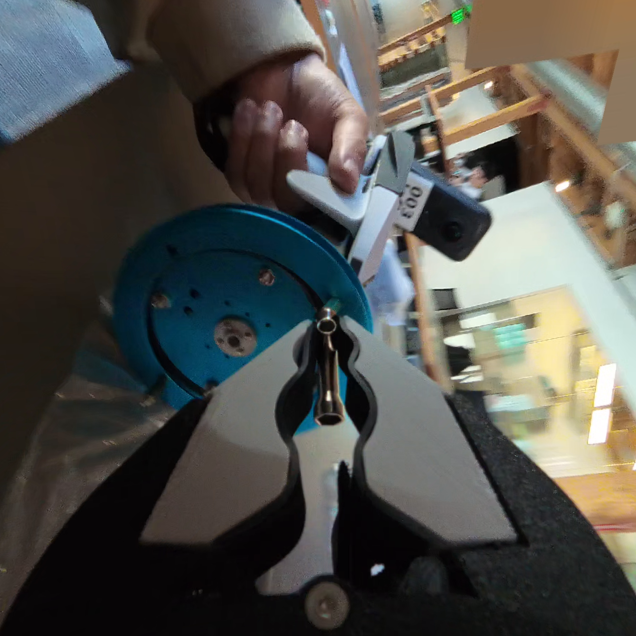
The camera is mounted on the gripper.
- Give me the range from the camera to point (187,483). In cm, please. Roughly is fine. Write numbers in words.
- Seven centimetres
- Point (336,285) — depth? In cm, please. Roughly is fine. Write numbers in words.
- Sixteen centimetres
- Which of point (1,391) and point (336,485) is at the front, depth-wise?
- Point (1,391)
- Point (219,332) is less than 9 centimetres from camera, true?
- No
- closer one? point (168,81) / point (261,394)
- Point (261,394)
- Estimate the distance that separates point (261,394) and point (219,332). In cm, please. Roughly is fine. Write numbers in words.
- Eight centimetres
